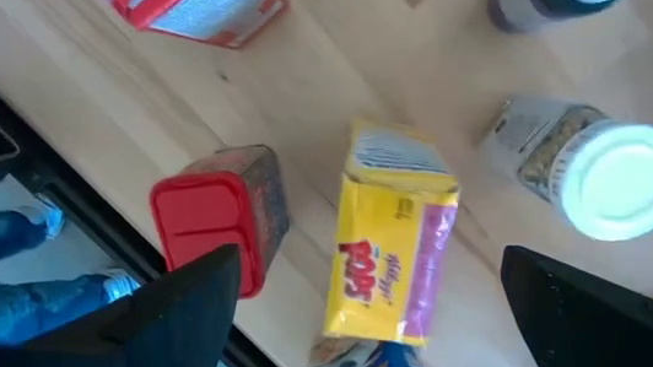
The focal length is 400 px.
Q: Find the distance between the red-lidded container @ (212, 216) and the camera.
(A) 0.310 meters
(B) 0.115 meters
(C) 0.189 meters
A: (C) 0.189 meters
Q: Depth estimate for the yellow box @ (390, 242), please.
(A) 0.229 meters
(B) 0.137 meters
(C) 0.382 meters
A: (B) 0.137 meters
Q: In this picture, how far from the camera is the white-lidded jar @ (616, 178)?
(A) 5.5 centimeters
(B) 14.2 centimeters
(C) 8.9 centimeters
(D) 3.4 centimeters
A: (B) 14.2 centimeters
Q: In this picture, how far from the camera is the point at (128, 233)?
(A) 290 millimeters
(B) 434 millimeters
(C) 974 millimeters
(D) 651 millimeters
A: (A) 290 millimeters
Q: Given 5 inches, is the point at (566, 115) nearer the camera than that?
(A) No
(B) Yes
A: (A) No
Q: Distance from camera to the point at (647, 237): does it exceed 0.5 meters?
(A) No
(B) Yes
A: (A) No
